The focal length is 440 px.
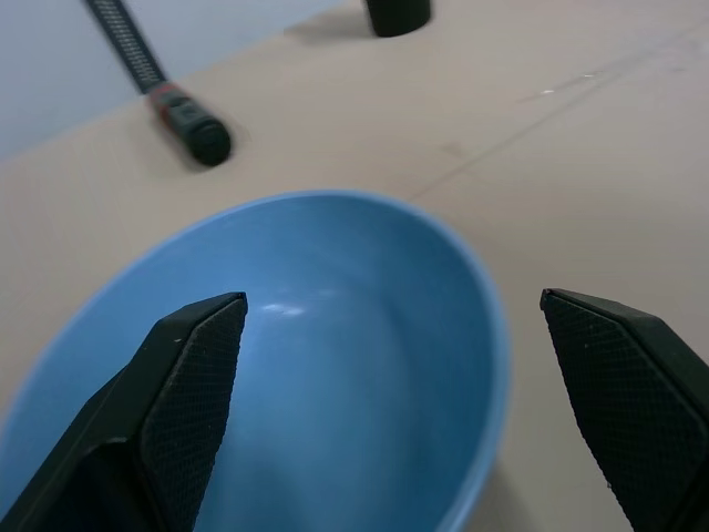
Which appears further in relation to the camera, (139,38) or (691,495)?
(139,38)

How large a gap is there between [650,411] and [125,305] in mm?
170

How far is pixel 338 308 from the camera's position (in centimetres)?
17.9

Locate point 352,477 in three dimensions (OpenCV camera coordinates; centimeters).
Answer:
(-0.1, 6.6, 13.7)

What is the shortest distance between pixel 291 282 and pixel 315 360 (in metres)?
0.04

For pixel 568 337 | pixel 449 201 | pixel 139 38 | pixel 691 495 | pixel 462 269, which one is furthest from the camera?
pixel 139 38

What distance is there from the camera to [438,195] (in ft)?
0.78

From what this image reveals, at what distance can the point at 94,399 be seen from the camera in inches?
2.42

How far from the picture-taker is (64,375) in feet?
0.48

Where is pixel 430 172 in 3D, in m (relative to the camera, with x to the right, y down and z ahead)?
(0.043, -0.056, 0.254)

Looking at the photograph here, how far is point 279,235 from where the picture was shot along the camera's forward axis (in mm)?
179

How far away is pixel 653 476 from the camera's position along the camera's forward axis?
0.07 m

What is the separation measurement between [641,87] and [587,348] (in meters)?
0.25

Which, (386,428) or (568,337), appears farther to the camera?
(386,428)

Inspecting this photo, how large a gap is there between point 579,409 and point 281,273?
0.13 meters

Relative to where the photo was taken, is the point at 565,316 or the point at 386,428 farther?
the point at 386,428

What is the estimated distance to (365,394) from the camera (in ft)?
0.51

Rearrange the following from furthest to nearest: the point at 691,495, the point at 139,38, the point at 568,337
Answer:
the point at 139,38, the point at 568,337, the point at 691,495

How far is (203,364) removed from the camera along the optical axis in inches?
2.95

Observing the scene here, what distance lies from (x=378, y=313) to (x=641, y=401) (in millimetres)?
109

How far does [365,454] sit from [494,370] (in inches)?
2.41

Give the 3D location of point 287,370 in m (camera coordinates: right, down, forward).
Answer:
(-0.026, 0.039, 0.168)

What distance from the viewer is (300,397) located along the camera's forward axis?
0.16 metres
